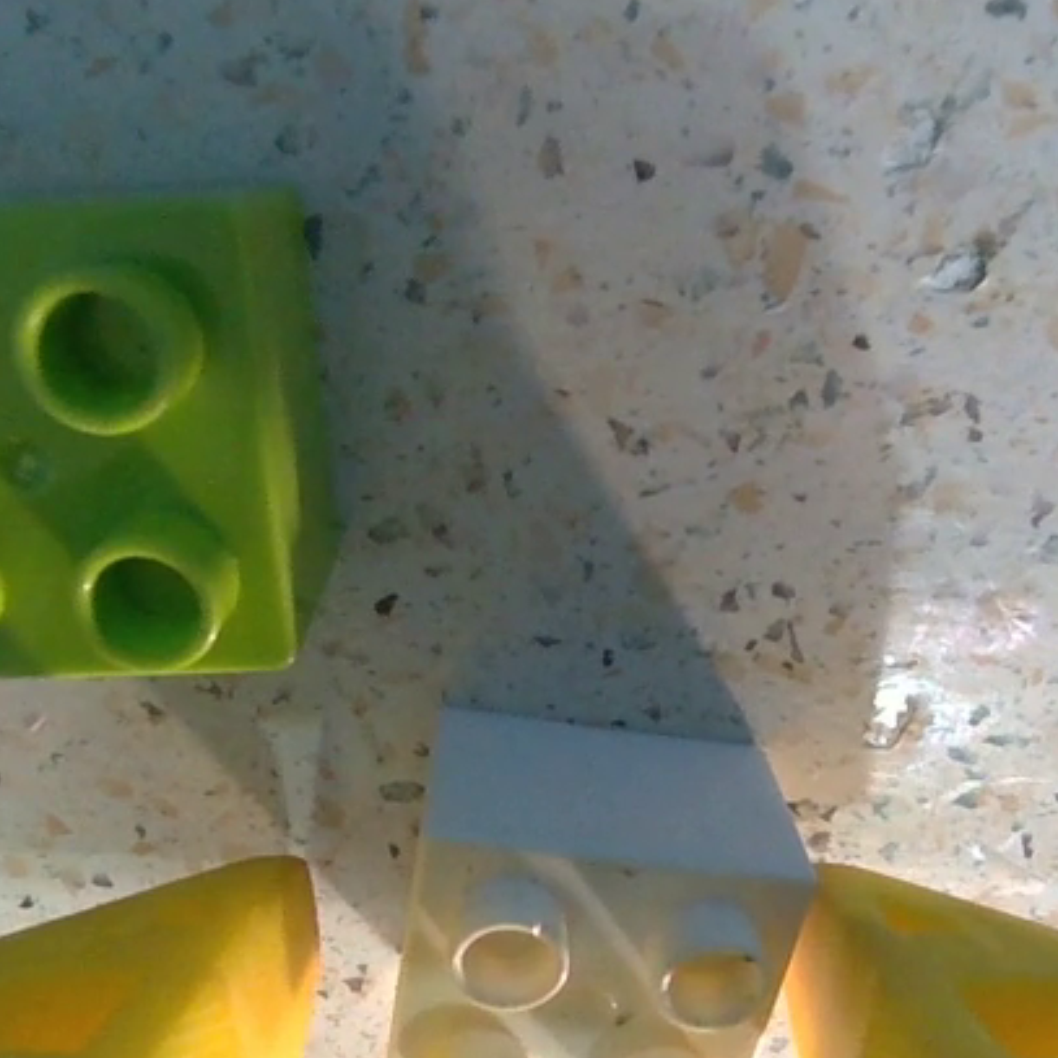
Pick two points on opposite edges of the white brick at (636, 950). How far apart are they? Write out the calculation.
Actual size ≈ 3.0 cm
Endpoints: (410, 923), (789, 969)
Size in the image = √((789 − 410)² + (969 − 923)²) = 382 px
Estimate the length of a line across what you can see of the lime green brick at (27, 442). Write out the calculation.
Actual size ≈ 3.1 cm
Endpoints: (15, 203), (39, 676)
Size in the image = √((39 − 15)² + (676 − 203)²) = 474 px
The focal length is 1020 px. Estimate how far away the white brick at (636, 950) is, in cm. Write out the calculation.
Distance = focal length × actual size / size in the image = 1020 × 3.0 / 382 = 8.0 cm
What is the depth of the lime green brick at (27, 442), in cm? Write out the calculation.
Distance = focal length × actual size / size in the image = 1020 × 3.1 / 474 = 6.7 cm
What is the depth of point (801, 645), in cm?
9.3
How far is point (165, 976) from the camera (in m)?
0.068
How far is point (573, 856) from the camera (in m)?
0.077
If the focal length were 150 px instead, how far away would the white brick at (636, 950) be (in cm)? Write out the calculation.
Distance = focal length × actual size / size in the image = 150 × 3.0 / 382 = 1.2 cm
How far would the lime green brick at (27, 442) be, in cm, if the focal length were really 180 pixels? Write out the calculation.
Distance = focal length × actual size / size in the image = 180 × 3.1 / 474 = 1.2 cm
